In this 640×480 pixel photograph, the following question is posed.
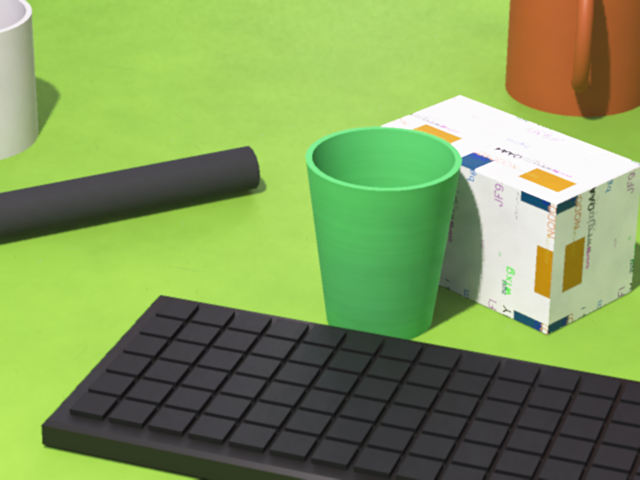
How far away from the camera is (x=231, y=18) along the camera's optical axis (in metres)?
1.41

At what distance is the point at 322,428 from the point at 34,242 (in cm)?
26.3

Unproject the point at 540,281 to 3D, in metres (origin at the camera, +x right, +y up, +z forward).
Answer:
(0.108, -0.020, 1.005)

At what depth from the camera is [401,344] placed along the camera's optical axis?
96.9 cm

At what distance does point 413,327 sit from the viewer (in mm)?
1005

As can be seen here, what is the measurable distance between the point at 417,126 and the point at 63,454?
27.0cm

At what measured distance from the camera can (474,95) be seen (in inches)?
50.76

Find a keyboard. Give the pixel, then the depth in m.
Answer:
(338, 405), 0.919 m

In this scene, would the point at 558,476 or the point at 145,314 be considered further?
the point at 145,314

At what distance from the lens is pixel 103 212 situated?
1.11 metres

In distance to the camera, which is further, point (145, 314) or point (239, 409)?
point (145, 314)

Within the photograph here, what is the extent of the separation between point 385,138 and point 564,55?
26.0 cm

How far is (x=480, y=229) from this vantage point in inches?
40.31

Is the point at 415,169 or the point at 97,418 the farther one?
the point at 415,169

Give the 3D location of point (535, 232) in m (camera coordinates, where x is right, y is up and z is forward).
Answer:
(0.104, 0.004, 0.997)

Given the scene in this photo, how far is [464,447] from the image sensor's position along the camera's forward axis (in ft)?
2.92

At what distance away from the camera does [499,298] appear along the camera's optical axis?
1029 millimetres

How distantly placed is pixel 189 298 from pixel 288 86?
289mm
